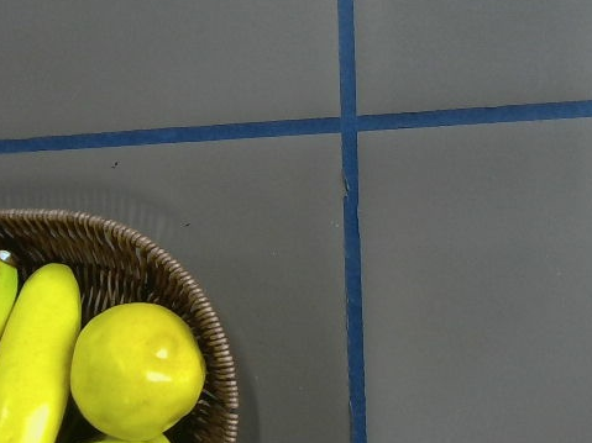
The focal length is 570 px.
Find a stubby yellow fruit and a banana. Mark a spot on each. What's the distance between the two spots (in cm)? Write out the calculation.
Stubby yellow fruit: pixel (139, 368), depth ≈ 30.5 cm
Banana: pixel (25, 396), depth ≈ 30.0 cm
Offset in the image plane ≈ 6.0 cm
Depth offset = 30.5 - 30.0 = 0.5 cm
Straight-line distance = √(offset in the image plane² + depth offset²) = √(6.0² + 0.5²) = 6.0 cm
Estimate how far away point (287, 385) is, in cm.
37.0
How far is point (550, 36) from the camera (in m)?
0.350
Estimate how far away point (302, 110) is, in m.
0.369
